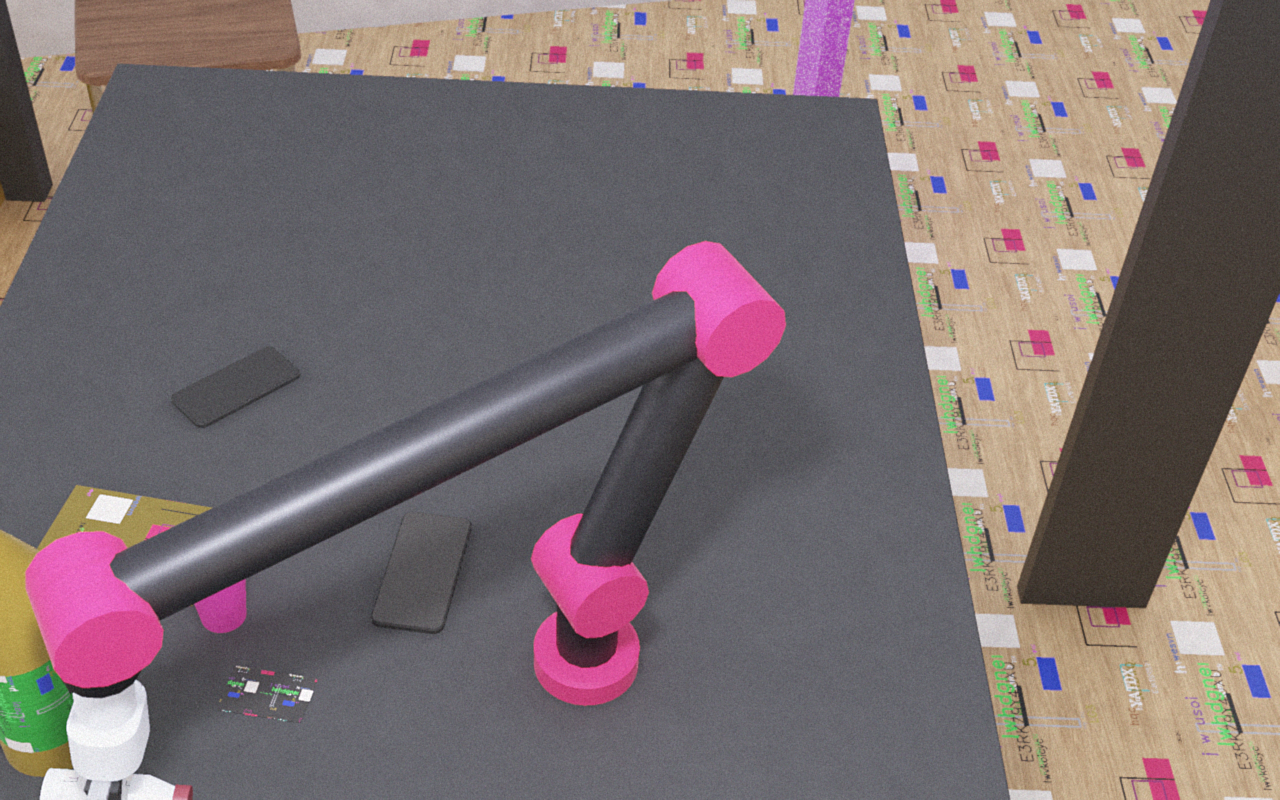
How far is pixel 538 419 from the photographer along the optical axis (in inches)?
49.69

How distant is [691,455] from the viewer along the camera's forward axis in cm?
181.0

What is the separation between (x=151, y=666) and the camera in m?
1.556

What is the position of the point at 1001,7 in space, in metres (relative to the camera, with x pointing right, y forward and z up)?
(1.014, 4.358, 1.101)

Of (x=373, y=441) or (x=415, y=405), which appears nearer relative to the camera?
(x=373, y=441)

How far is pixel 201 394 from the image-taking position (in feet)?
6.015

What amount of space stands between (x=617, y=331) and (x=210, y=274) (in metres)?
0.906

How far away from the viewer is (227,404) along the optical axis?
5.982 feet

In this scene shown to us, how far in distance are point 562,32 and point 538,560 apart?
113.78 inches

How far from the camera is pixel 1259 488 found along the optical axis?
3014mm

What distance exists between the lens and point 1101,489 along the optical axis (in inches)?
100.96

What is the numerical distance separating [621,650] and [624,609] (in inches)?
3.77

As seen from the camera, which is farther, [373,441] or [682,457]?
[682,457]

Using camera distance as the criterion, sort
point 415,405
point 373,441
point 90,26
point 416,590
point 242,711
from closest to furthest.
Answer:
point 373,441
point 242,711
point 416,590
point 415,405
point 90,26

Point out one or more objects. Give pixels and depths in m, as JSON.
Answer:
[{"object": "phone", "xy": [235, 387], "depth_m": 1.845}]

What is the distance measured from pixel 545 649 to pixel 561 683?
4.2cm

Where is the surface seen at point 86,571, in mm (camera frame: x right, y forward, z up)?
(-414, 1163, -128)

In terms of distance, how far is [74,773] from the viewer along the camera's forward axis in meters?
1.336
